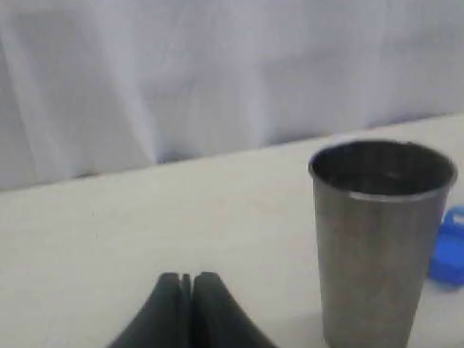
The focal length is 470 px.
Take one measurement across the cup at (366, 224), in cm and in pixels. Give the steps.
Real size ≈ 16.2 cm
Endpoints: (330, 347), (391, 141)
Size in pixels = √((391 - 330)² + (347 - 141)²) = 215 px
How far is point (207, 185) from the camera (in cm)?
64.6
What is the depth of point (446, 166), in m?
0.293
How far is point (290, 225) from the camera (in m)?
0.532
